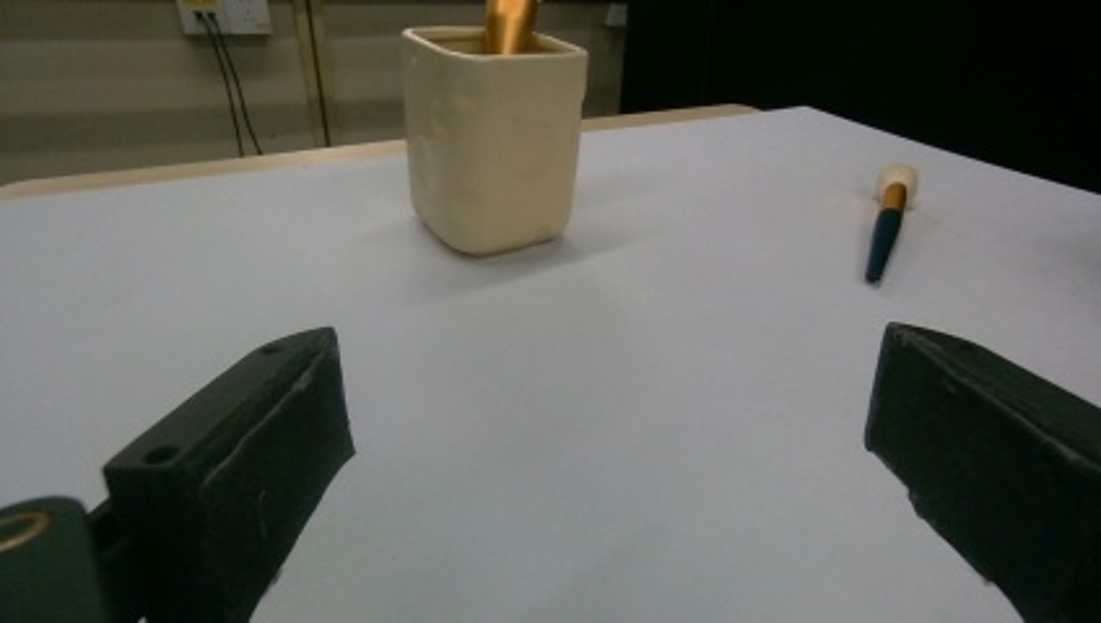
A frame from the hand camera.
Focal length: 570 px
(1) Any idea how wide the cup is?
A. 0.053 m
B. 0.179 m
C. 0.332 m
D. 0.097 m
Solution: D
